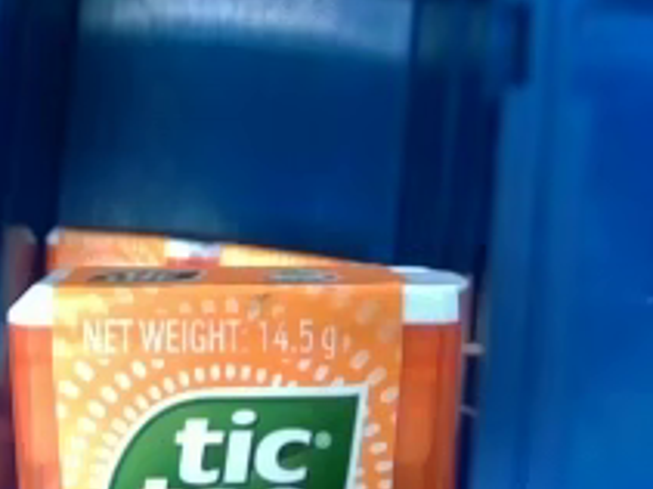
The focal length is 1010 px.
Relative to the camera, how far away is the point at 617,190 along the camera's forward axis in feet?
0.797

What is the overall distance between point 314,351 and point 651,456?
0.182 metres

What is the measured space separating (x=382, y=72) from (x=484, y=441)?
0.106m

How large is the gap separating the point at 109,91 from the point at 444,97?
0.078 m

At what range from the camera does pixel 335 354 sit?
0.081 meters

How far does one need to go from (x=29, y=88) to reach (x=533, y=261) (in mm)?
99

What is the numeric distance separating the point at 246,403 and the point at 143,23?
166 mm

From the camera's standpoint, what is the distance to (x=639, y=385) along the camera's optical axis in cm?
24.2

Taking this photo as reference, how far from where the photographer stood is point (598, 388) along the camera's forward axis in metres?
0.241

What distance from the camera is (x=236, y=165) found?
0.757ft

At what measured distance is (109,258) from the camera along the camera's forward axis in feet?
0.671

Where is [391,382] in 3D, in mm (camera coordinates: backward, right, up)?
(-82, 5, -11)

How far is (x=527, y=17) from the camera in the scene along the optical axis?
16.2 centimetres

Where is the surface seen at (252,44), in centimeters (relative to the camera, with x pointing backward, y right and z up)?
(-23.2, -1.8, 4.7)

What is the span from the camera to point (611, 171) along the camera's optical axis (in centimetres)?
24.3

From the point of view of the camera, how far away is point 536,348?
0.159 meters

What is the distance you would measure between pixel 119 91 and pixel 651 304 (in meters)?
0.133

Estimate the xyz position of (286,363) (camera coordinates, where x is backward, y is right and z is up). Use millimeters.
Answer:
(-80, -3, -9)
